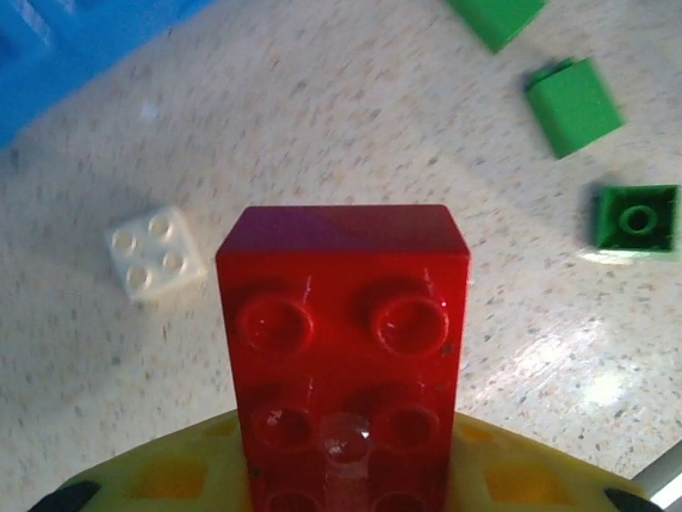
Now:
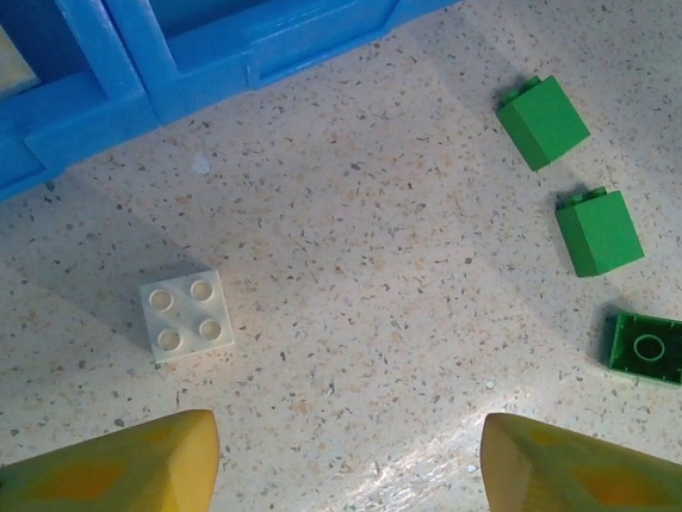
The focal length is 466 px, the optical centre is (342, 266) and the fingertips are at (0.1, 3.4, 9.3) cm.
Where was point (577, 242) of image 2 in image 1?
[551, 122]
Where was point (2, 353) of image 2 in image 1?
[5, 312]
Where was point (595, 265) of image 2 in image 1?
[573, 143]
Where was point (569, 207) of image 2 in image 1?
[535, 85]
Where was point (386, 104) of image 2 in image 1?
[325, 14]
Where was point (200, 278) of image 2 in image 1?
[157, 215]
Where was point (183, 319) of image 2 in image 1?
[148, 256]
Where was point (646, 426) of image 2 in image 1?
[650, 304]
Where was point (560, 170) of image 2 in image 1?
[525, 48]
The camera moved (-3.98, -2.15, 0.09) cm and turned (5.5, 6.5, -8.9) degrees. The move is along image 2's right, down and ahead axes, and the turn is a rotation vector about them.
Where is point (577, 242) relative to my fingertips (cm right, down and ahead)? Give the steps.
Match in image 1: (551, 122)
Lens distortion: small
Without the rotation = (551, 122) rotated by (-5.5, -6.5, 8.9) degrees = (502, 202)
Disparity in x = 502 − 577 = -75 px
Pixels from centre = 502 − 342 = 160 px
Depth = (focal length × move right − pixels from centre × move ahead) ÷ disparity = (466 × (-3.98) − 160 × 0.09) ÷ (-75) = (-1854.68 − 14.4) ÷ (-75) = -1869.08 ÷ (-75) = 24.9 cm
Right of the camera ≈ 12.8 cm
Down from the camera ≈ -1.3 cm
From the fingertips = (right, down, depth) − fingertips = (12.8, -1.3, 24.9) − (0.1, 3.4, 9.3) = (12.7, -4.7, 15.6) cm
Between the fingers? no
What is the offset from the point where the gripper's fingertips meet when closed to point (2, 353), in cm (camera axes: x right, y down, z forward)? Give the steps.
Match in image 1: (5, 312)
Lens distortion: small
Without the rotation = (5, 312) rotated by (-5.5, -6.5, 8.9) degrees = (-94, 301)
Disparity in x = -94 − 2 = -96 px
Pixels from centre = -94 − 342 = -436 px
Depth = (focal length × move right − pixels from centre × move ahead) ÷ disparity = (466 × (-3.98) − (-436) × 0.09) ÷ (-96) = (-1854.68 − (-39.24)) ÷ (-96) = -1815.44 ÷ (-96) = 18.9 cm
Right of the camera ≈ -14.0 cm
Down from the camera ≈ 3.6 cm
From the fingertips = (right, down, depth) − fingertips = (-14.0, 3.6, 18.9) − (0.1, 3.4, 9.3) = (-14.1, 0.2, 9.6) cm
Between the fingers? no
